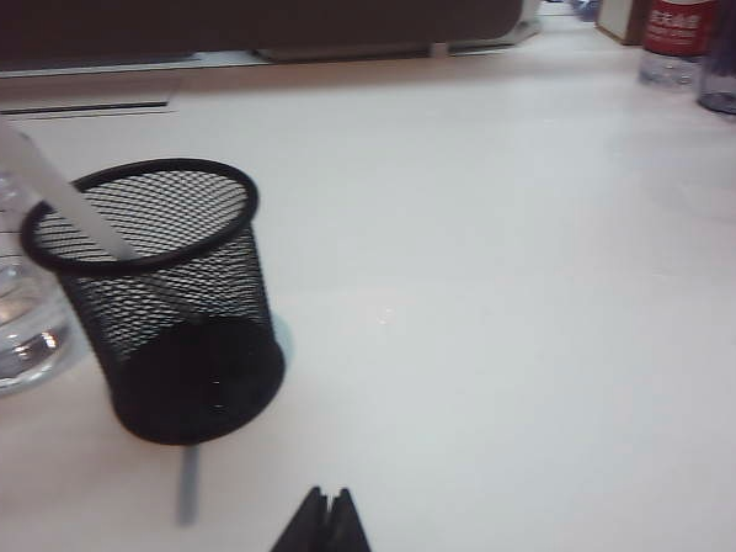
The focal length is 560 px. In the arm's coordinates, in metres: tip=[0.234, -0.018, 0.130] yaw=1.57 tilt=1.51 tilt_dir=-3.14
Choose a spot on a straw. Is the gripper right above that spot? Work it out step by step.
Straw: pixel (58, 191)
Spot straight below the gripper: below the picture
Gap right in the picture ≈ -0.078 m
Gap up in the picture ≈ 0.077 m
Picture right, in the arm's axes = (cos(yaw), sin(yaw)) = (cos(1.57), sin(1.57)) = (0.001, 1.000)
Picture up, in the arm's axes = (-sin(yaw), cos(yaw)) = (-1.000, 0.001)
Move = gap right × picture right + gap up × picture up = -0.078 × (0.001, 1.000) + 0.077 × (-1.000, 0.001) = (-0.077, -0.078) m
Goal = tip + move = (0.234, -0.018) + (-0.077, -0.078) = (0.157, -0.096) m
Distance to move = √((-0.077)² + (-0.078)²) = 0.110 m
Lined up (within 0.02 m)? 0.110 ≥ 0.02, so no
